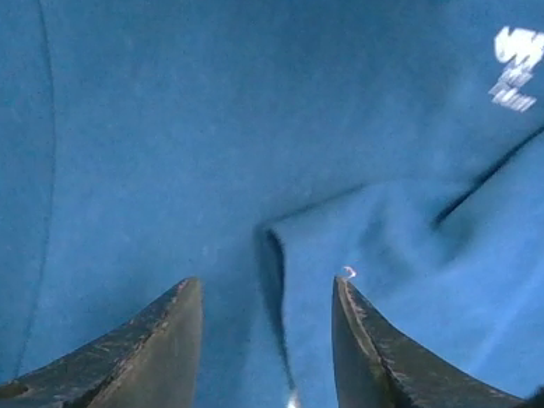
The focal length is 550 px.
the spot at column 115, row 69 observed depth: 18cm
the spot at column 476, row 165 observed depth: 23cm
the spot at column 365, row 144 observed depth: 21cm
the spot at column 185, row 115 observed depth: 19cm
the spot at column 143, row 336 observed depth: 10cm
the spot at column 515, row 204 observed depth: 22cm
